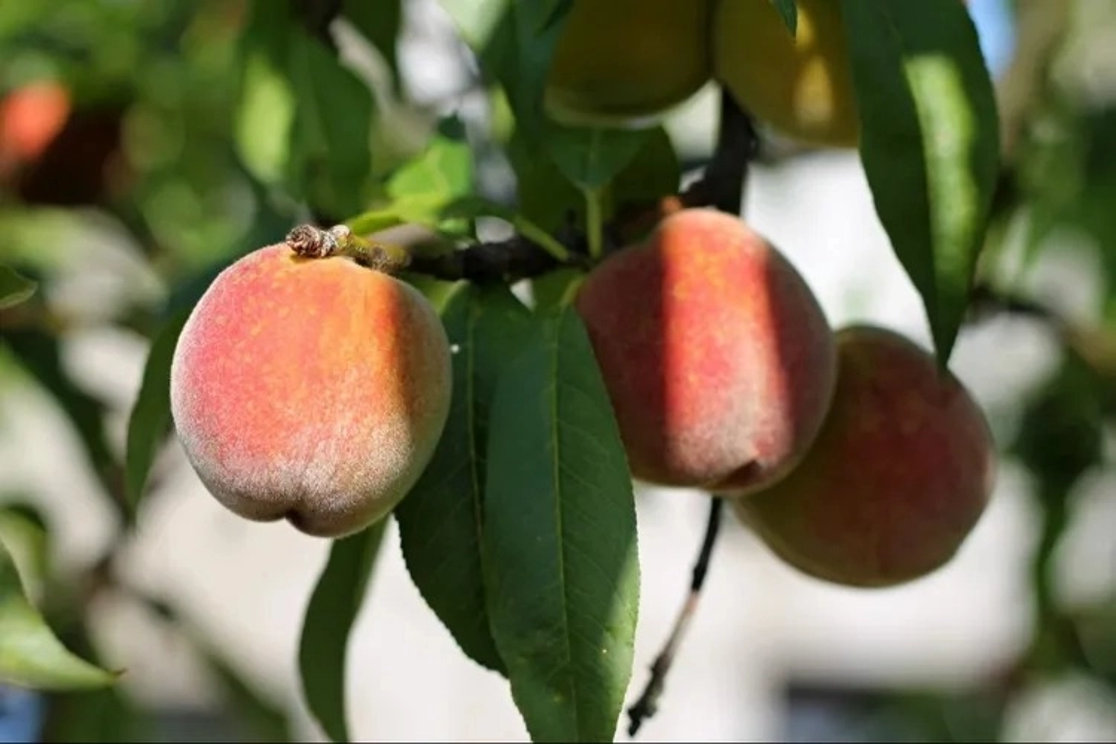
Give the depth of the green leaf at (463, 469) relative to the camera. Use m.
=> 0.557 metres
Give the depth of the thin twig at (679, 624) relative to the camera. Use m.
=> 0.623 metres
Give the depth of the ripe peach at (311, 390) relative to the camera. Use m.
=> 0.506 metres
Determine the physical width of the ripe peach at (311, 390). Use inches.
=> 2.5 inches
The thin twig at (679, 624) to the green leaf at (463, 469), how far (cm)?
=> 9.6 centimetres
